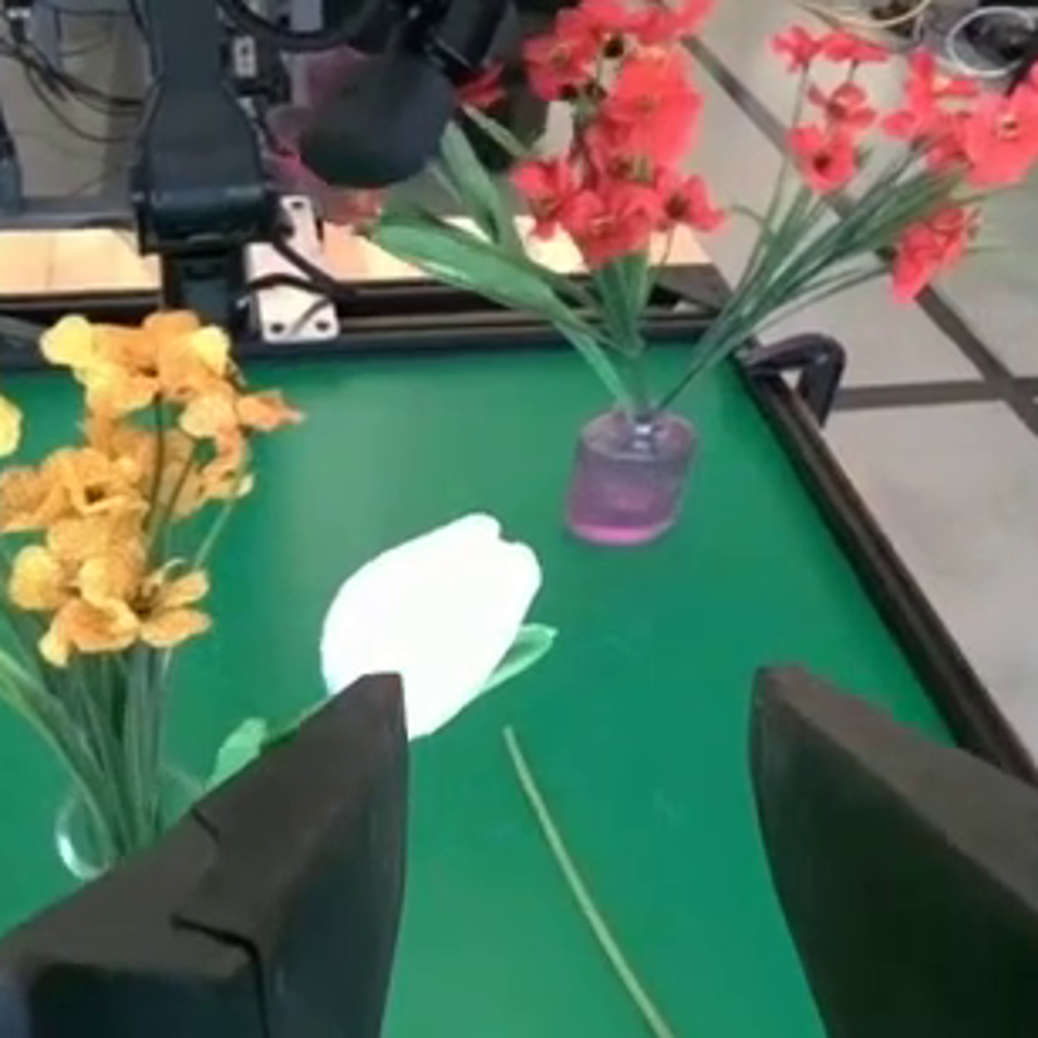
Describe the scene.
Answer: Two dark gripper fingers reach over a green table with a white tulip-like flower and a thin green stem lying on it. Orange-yellow flowers stand in a clear container on the left, and red flowers stand in a purple-tinted vase toward the back. Dark robotic equipment and cables are visible behind the table, with a tiled floor to the right.
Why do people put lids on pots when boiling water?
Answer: A lid traps heat, so the water boils faster.
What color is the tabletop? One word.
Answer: Green
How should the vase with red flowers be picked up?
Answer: Grip the vase body gently, keeping it upright.
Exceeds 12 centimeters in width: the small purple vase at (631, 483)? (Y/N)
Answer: N
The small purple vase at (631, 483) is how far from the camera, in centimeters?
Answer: 60.1 centimeters
